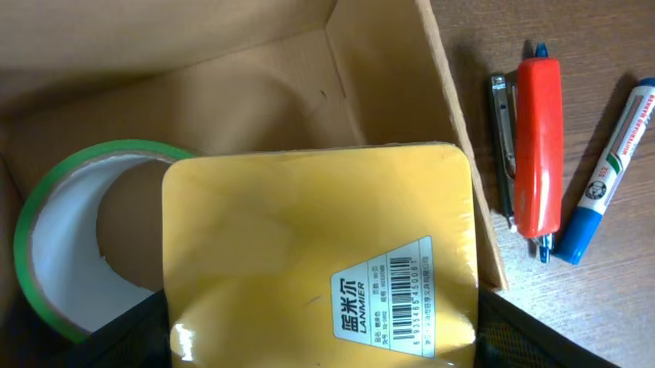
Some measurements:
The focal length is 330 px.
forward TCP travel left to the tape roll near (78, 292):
0.043 m
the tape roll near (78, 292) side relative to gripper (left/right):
left
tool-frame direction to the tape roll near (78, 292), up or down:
down
